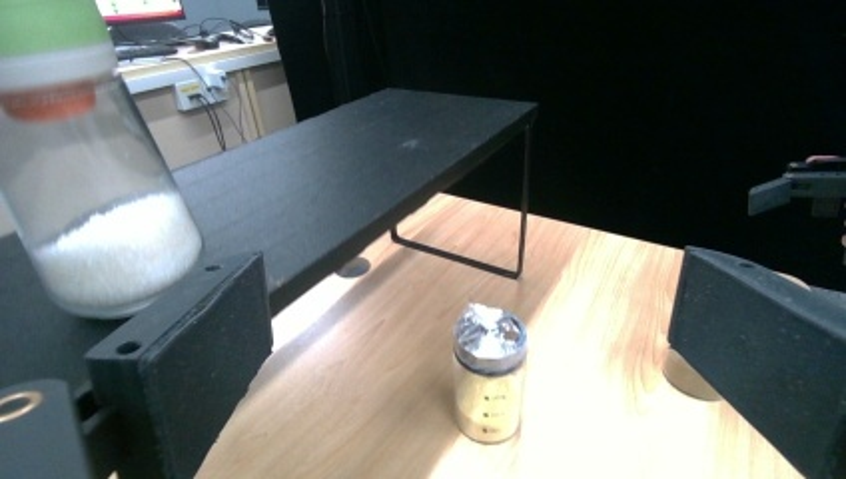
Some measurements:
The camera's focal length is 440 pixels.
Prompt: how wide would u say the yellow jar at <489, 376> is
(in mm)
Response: ~52 mm.

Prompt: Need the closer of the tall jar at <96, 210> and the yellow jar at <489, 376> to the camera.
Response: The tall jar.

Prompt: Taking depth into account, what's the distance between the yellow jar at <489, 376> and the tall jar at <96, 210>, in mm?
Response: ~270 mm.

